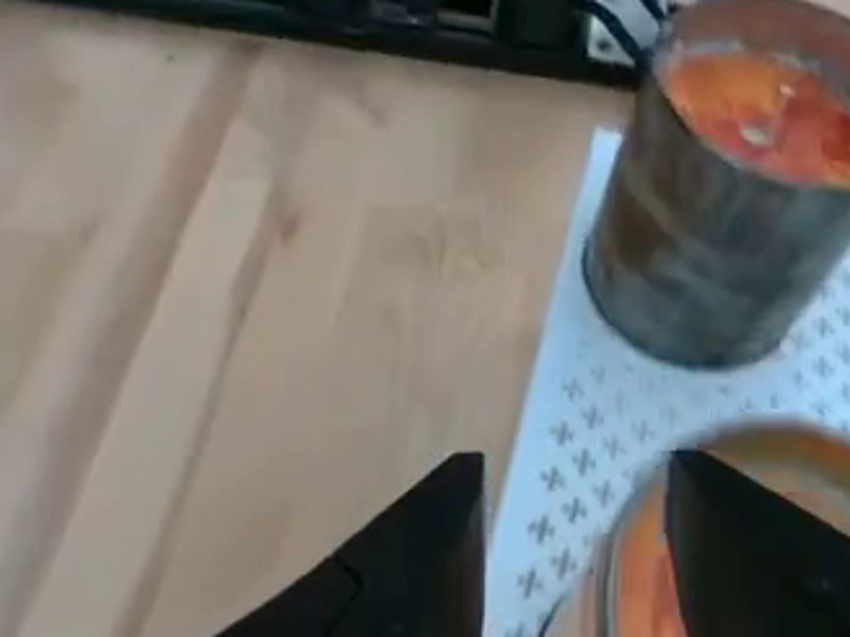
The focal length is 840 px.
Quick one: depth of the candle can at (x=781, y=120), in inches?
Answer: 9.2 inches.
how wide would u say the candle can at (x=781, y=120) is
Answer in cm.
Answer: 6.8 centimetres.
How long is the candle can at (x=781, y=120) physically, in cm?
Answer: 11.6 centimetres.
